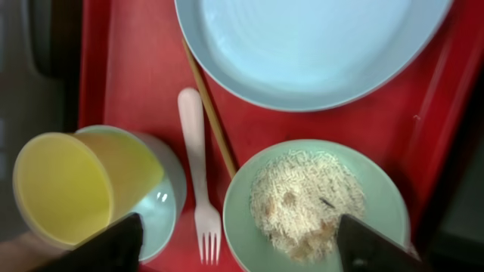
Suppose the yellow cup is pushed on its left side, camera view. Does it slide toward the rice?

yes

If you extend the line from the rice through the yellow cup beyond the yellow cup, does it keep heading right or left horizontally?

left

